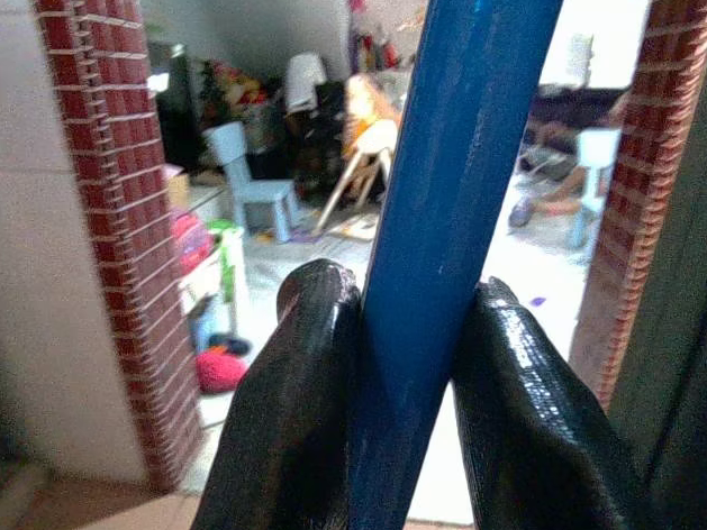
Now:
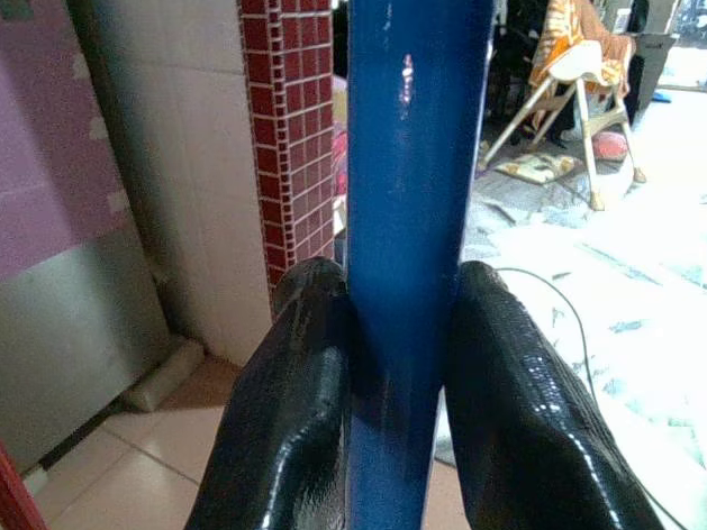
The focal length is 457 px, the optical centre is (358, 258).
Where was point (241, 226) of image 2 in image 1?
[82, 321]
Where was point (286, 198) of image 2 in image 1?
[129, 286]
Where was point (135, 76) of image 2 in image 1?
out of view
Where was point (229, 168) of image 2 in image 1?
[64, 265]
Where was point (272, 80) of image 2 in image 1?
[104, 177]
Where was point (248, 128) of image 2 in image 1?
[82, 223]
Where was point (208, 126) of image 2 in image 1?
[34, 225]
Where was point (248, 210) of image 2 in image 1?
[91, 303]
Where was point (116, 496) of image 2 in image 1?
out of view
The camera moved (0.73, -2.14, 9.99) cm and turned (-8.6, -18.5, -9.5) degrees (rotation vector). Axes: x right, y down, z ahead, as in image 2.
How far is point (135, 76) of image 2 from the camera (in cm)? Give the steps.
Same point in image 1: out of view, so can't triangulate
Estimated depth: about 89.6 cm
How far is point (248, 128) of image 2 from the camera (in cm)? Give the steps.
Same point in image 1: (82, 223)
Lens distortion: small
Without the rotation = (82, 223) rotated by (8.6, 18.5, 9.5) degrees = (264, 131)
Shift in x = 264 - 248 = 16 px
Pixels from centre = 264 - 358 = -94 px
Depth = (focal length * move right - pixels from centre * move ahead) / shift = (457 * 0.73 - (-94) * 9.99) / 16 = (333.61 - (-939.06)) / 16 = 1272.67 / 16 = 79.5 cm
